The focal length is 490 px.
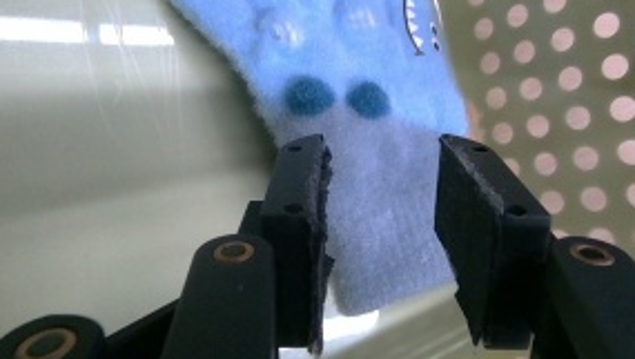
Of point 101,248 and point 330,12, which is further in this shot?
point 330,12

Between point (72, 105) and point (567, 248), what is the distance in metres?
0.12

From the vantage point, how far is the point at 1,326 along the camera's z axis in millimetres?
118

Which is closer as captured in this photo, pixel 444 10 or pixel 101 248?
pixel 101 248

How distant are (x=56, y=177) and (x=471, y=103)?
0.524 feet

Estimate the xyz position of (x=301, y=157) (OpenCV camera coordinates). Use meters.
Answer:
(-0.003, -0.004, 0.089)

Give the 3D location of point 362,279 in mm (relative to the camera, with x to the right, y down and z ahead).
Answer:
(13, 29, 144)

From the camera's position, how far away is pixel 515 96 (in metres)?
0.19

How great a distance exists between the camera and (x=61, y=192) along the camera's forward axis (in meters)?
0.13

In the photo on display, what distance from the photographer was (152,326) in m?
0.07

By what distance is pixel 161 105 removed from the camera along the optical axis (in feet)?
0.46

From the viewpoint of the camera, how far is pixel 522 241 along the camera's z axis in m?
0.06

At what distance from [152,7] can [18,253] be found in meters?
0.07

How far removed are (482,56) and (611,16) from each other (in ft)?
0.17

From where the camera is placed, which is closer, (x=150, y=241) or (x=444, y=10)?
(x=150, y=241)

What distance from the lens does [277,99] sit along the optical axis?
0.14 meters

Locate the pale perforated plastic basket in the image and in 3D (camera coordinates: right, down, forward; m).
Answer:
(582, 45), at (0.097, -0.049, 0.169)

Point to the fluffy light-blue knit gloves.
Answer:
(342, 79)

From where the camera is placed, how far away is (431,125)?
16.0 cm
